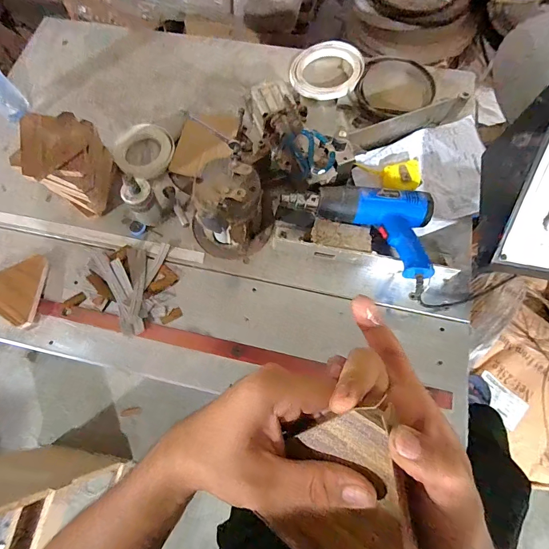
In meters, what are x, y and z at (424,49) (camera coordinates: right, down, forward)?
(0.616, -0.932, 1.474)

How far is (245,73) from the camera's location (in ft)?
2.84

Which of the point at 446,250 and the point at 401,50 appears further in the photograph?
the point at 401,50

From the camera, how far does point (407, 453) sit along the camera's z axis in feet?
0.64

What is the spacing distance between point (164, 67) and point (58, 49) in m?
0.31

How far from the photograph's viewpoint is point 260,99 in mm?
723

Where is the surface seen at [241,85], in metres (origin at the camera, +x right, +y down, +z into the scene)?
(-0.083, -0.466, 0.851)

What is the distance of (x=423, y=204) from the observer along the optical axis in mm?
664

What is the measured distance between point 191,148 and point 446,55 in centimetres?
131.7

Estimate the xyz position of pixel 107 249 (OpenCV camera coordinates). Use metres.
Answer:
(-0.338, -0.050, 0.683)

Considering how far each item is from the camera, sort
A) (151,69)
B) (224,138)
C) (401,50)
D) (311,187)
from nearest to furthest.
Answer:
(224,138), (311,187), (151,69), (401,50)

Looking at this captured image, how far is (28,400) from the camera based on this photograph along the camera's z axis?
4.661ft

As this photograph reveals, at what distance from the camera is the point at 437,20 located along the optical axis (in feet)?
4.60

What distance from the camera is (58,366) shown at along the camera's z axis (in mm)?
1477

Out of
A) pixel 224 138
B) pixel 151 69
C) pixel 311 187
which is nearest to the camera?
pixel 224 138

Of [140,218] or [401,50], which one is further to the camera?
[401,50]

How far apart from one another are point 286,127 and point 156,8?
3.999ft

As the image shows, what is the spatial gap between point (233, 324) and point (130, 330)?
195 mm

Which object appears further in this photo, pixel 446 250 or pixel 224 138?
pixel 446 250

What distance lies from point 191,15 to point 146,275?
1.31 meters

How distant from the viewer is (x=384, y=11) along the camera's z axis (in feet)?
4.81

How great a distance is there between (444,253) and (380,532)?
0.59 meters

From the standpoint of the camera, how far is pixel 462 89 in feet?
2.67
